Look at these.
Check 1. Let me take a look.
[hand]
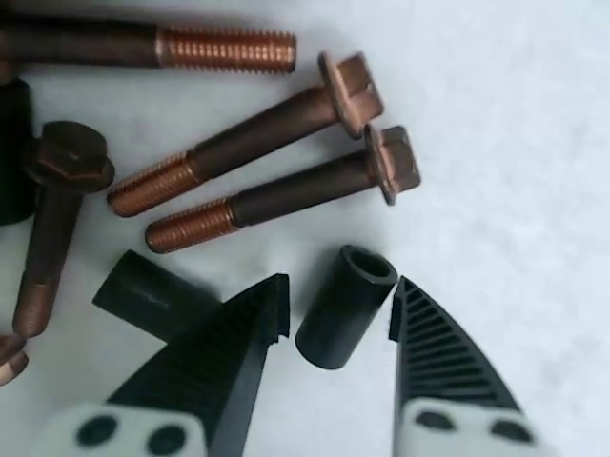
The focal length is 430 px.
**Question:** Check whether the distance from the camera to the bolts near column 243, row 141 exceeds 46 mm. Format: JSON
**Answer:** {"estimate": true}

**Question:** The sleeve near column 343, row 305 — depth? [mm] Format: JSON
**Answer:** {"estimate_mm": 114}

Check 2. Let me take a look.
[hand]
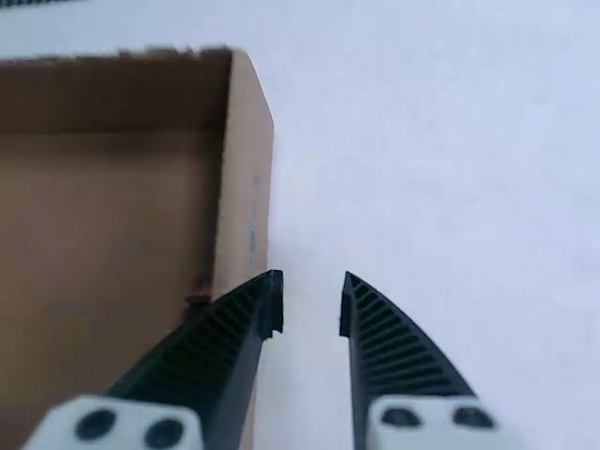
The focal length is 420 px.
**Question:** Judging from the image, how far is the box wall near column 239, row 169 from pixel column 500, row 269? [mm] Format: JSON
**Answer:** {"estimate_mm": 107}

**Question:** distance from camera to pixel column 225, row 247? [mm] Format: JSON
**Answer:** {"estimate_mm": 131}

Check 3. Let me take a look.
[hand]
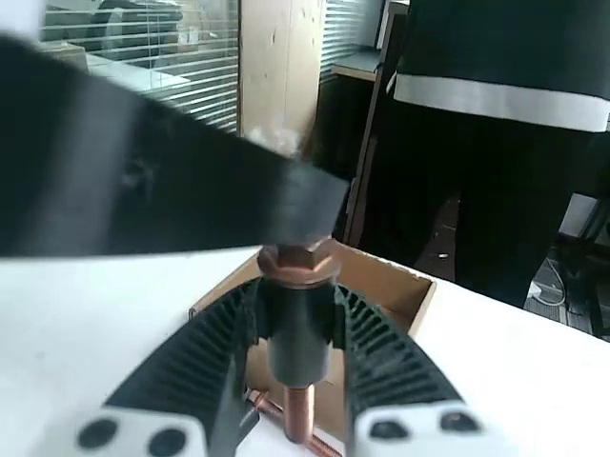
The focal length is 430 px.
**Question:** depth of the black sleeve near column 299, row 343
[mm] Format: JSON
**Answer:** {"estimate_mm": 128}

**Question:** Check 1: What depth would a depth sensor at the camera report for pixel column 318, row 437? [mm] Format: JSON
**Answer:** {"estimate_mm": 164}

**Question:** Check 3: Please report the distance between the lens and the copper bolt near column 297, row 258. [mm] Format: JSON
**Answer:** {"estimate_mm": 118}

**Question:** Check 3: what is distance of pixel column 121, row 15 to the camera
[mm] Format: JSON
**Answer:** {"estimate_mm": 822}

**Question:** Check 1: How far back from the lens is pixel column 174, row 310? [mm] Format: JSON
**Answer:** {"estimate_mm": 117}

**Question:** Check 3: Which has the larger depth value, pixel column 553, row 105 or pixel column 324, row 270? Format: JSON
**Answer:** {"estimate": "pixel column 553, row 105"}

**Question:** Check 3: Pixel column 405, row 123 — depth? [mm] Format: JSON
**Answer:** {"estimate_mm": 880}

